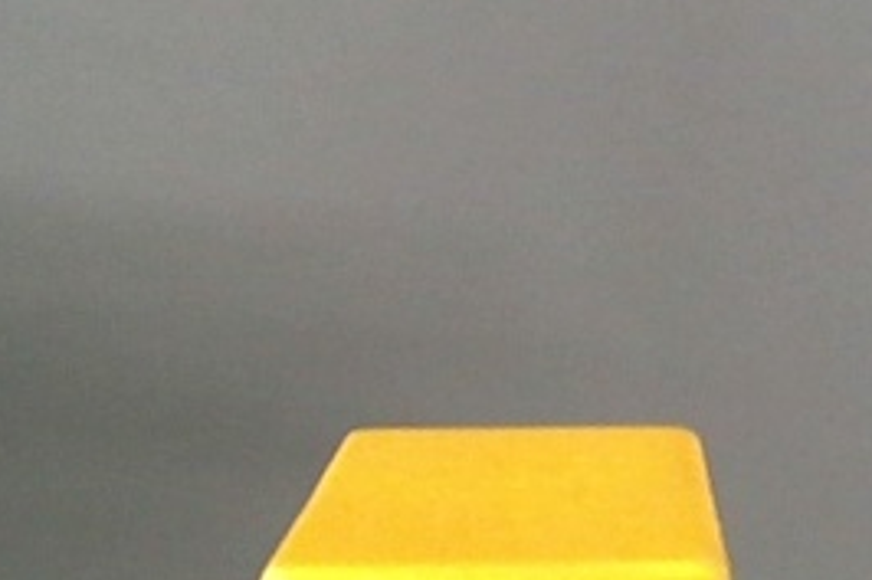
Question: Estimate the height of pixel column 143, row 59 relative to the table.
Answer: Relative to the table, the height of pixel column 143, row 59 is 0.0 cm.

